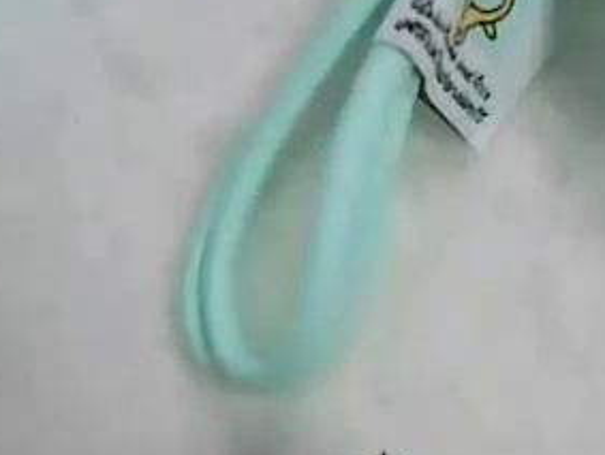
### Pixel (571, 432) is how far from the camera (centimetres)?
It's about 15.3 cm away.

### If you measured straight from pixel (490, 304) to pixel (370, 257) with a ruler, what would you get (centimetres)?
Around 2.2 cm.

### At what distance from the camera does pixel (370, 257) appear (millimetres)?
Its depth is about 166 mm.

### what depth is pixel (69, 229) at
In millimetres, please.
Around 188 mm.

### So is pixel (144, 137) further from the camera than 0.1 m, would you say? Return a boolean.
true

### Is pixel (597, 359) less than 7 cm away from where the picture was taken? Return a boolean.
false

